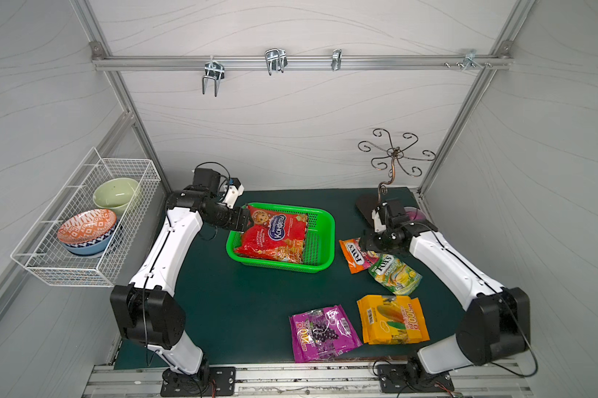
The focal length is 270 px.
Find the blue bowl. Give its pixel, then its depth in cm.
(97, 245), 58.2 cm
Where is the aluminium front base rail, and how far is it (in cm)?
(126, 381), 76.3 cm
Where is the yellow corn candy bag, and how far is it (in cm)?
(386, 319), 80.8 cm
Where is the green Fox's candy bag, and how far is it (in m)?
(395, 274), 0.936 m
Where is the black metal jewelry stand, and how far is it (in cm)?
(395, 154), 91.7 cm
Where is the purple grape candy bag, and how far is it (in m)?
(324, 333), 0.785 m
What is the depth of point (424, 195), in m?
1.280
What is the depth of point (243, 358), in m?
0.801
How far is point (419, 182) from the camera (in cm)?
124.6
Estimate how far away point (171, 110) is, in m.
0.969
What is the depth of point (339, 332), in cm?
78.9
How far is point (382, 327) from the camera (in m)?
0.790
